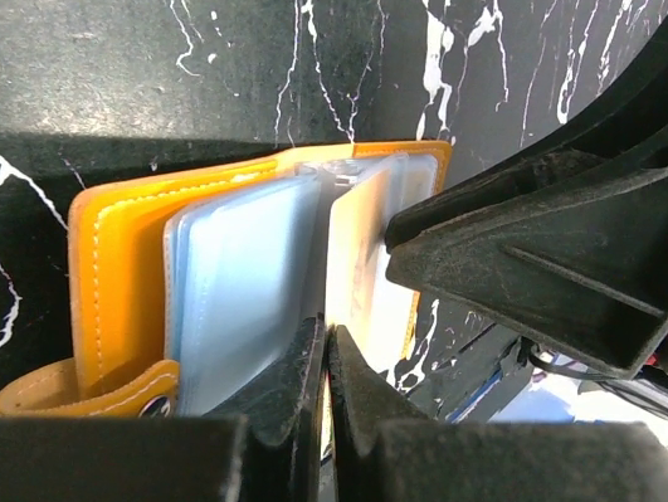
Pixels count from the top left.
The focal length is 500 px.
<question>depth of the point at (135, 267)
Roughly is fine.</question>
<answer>10 centimetres</answer>
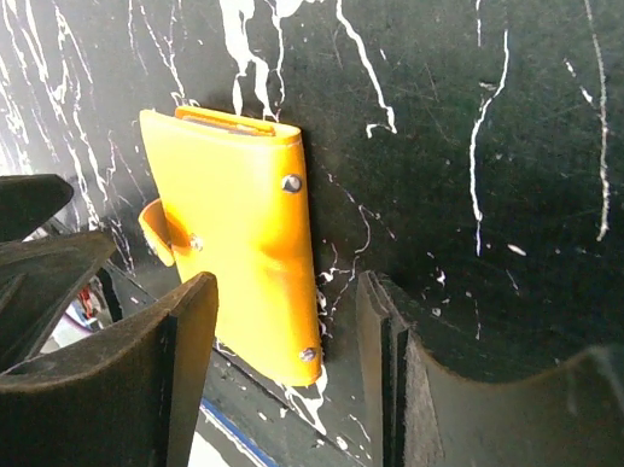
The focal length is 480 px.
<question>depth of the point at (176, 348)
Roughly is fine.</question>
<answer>10 centimetres</answer>
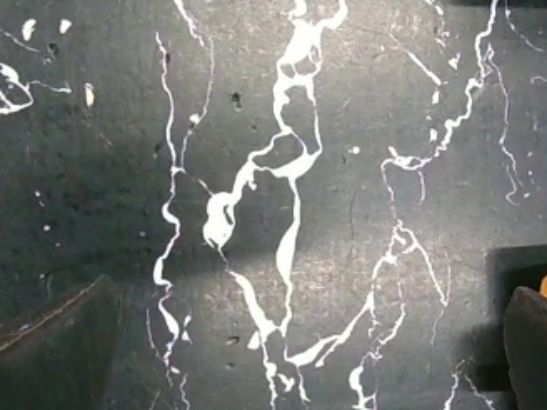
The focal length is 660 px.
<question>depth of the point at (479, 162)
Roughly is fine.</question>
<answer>26 centimetres</answer>
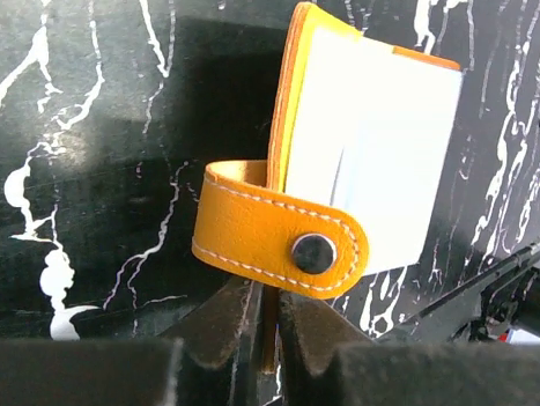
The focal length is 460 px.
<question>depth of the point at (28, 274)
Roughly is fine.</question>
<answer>11 centimetres</answer>
